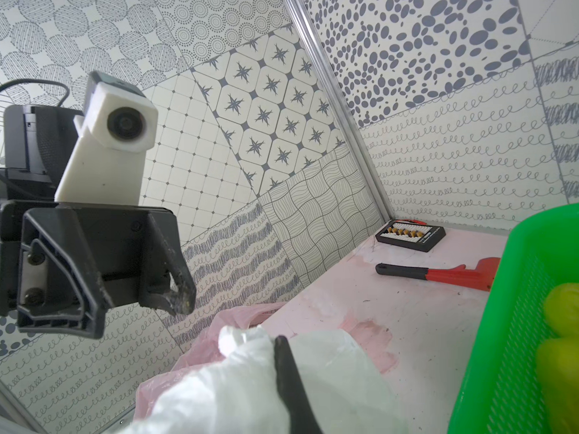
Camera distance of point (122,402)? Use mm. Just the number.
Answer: 570
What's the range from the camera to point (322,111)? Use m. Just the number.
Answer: 0.697
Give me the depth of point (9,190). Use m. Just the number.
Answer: 0.180
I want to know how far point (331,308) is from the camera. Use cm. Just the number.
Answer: 53.7
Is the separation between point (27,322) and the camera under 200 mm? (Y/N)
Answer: Y.
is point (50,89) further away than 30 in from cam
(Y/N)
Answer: N.
